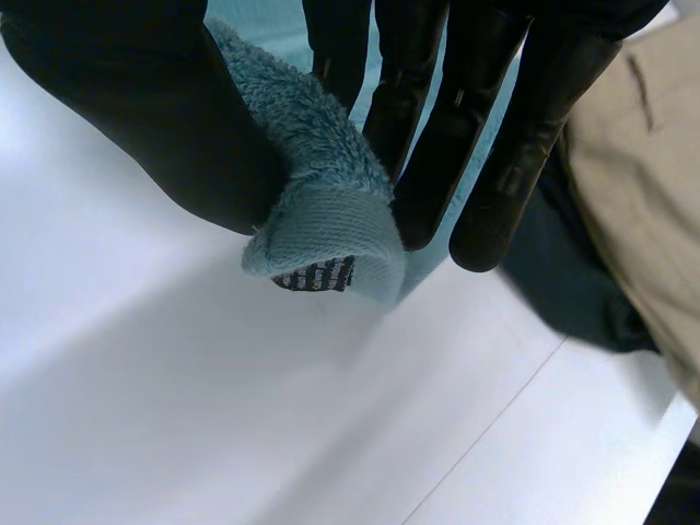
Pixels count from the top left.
- How far off is the spot at pixel column 188, row 356 from whoever took this picture, in cm? No need to be exact.
- Its depth is about 21 cm.
- How far off is the spot at pixel column 265, row 289 from whoever took this picture, in cm? No need to be exact.
- Its depth is about 23 cm.
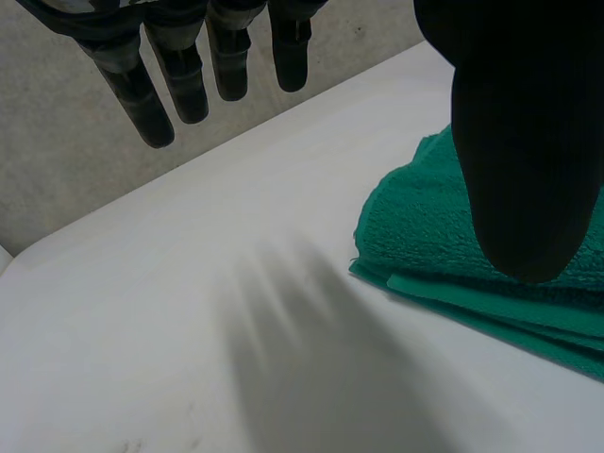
- How far off is the spot at pixel column 238, row 201 from whoever took this picture, in cm? No need to be exact.
- Its depth is about 44 cm.
- How far off is the spot at pixel column 202, row 197 from whoever took this picture, in cm? No need to be exact.
- Its depth is about 51 cm.
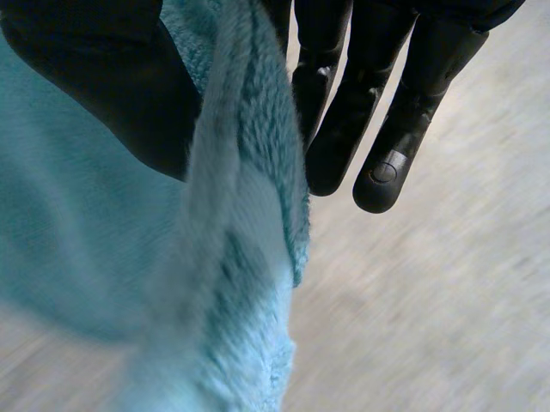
- How far off is the spot at pixel column 441, row 167 from whoever took this picture, in cm? No need to be exact.
- Its depth is about 67 cm.
- How far off is the spot at pixel column 330, row 377 from whoever took this picture, in cm? No need to be exact.
- Its depth is about 53 cm.
